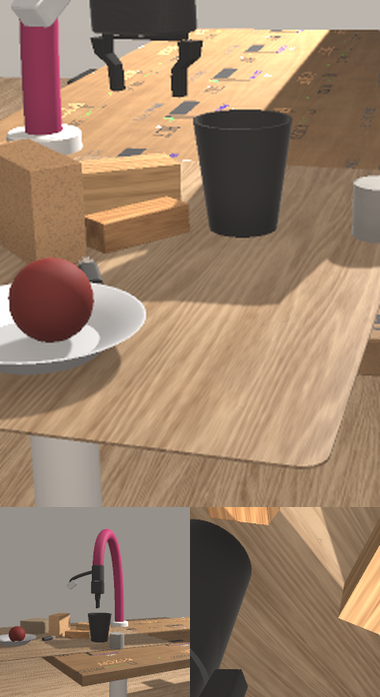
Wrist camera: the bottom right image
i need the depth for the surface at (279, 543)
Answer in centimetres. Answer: The depth is 22.1 centimetres.
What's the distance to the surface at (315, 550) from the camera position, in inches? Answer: It's about 8.5 inches away.
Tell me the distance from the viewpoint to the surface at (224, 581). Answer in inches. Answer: Maybe 7.6 inches.
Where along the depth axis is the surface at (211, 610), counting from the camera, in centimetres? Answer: About 17.2 centimetres from the camera.
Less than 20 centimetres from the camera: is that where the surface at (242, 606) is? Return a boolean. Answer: False
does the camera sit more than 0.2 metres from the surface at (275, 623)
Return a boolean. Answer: True
